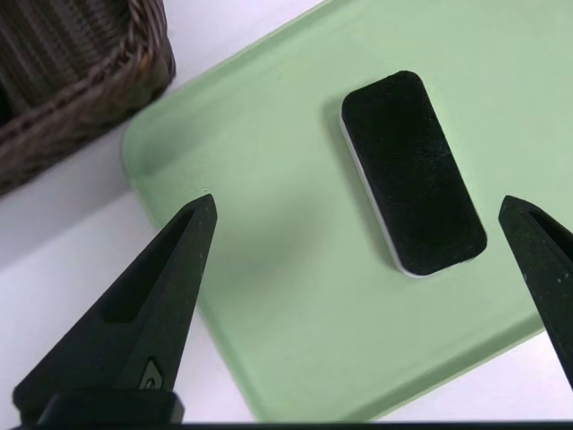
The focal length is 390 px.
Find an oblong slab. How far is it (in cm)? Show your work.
Pixel: (415, 173)
Edge pixels: (371, 83), (448, 267)
Size in the image = √((448 - 371)² + (267 - 83)²) = 199 px
Actual size ≈ 12.4 cm
Depth = focal length · actual size / size in the image = 390 · 12.4 / 199 = 24.3 cm
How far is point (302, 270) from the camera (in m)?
0.274
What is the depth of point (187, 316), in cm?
9.9
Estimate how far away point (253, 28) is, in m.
0.286
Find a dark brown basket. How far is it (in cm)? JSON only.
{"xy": [82, 96], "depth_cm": 18.6}
